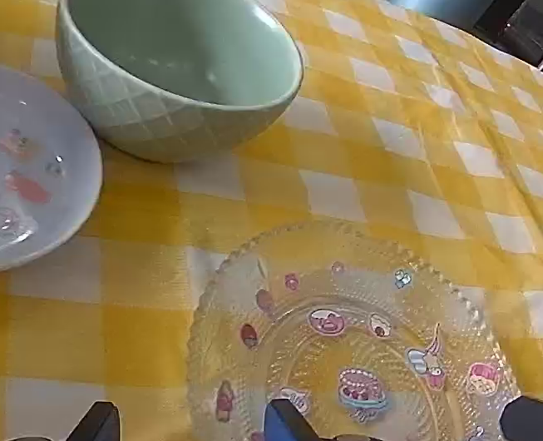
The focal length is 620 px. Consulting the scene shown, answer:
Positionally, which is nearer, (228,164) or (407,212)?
(228,164)

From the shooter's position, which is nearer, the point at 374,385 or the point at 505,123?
the point at 374,385

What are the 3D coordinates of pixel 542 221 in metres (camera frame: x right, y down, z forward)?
(0.187, -0.002, 0.400)

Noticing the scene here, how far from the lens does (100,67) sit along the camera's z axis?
198 millimetres

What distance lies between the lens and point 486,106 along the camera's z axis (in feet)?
1.54

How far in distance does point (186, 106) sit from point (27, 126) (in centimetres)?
6.4

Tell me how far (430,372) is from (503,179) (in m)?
0.20

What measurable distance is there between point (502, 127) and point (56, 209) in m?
0.37

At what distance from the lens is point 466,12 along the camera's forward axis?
4.937 feet

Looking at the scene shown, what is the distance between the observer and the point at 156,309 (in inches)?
8.53

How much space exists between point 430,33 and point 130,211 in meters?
0.37

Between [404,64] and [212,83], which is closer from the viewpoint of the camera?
[212,83]

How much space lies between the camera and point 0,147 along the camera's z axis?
211 mm

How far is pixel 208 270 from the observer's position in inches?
9.43

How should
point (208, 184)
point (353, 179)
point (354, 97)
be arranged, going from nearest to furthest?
1. point (208, 184)
2. point (353, 179)
3. point (354, 97)

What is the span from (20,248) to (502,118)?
39.7 centimetres

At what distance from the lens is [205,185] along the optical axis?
0.874ft

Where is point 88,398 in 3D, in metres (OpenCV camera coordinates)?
(-0.057, 0.056, 0.184)

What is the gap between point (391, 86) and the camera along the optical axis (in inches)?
15.95

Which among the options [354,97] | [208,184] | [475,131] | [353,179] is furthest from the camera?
[475,131]

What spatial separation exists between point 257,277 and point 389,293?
6.6cm

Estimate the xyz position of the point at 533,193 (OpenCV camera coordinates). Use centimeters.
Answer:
(18.8, -2.2, 41.9)

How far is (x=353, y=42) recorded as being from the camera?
42.2 centimetres
